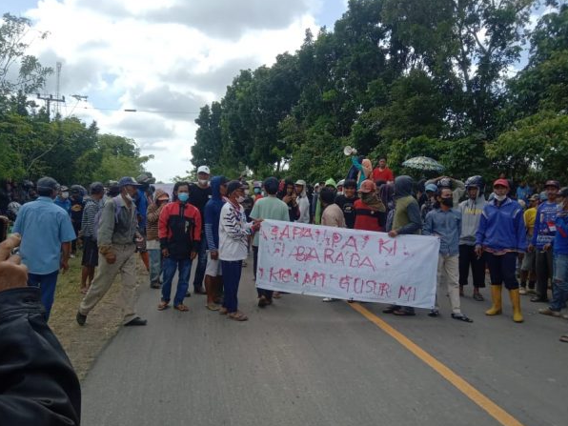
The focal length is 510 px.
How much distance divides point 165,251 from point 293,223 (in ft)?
6.55

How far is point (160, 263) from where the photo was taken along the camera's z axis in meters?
9.78

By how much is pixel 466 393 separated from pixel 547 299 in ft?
18.2

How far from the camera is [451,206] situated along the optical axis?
7832 mm

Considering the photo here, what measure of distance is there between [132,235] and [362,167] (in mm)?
7178

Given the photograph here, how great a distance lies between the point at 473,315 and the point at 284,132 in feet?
88.0

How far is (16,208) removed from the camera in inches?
468

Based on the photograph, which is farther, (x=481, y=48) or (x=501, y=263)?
(x=481, y=48)

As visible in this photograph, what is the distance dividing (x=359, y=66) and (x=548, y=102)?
1410cm

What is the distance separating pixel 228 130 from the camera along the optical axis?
44.7 meters

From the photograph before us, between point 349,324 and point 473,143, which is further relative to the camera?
point 473,143

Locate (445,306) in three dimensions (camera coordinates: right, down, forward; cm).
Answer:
(262, 152, 831)

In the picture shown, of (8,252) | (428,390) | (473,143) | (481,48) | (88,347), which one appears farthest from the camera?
(481,48)

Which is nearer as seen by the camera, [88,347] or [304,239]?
[88,347]

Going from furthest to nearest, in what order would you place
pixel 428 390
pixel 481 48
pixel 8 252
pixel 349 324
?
pixel 481 48 → pixel 349 324 → pixel 428 390 → pixel 8 252

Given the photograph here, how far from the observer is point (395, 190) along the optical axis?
779 centimetres

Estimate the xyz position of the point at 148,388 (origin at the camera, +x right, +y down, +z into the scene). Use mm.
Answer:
(-1220, 1576, 4566)

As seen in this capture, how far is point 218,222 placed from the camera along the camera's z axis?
25.2 feet

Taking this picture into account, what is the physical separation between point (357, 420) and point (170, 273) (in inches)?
175

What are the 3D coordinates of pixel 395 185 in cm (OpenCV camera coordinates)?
(169, -42, 783)

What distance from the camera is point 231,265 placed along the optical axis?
7104mm

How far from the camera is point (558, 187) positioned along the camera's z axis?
8.49 m

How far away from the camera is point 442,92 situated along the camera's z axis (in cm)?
2108
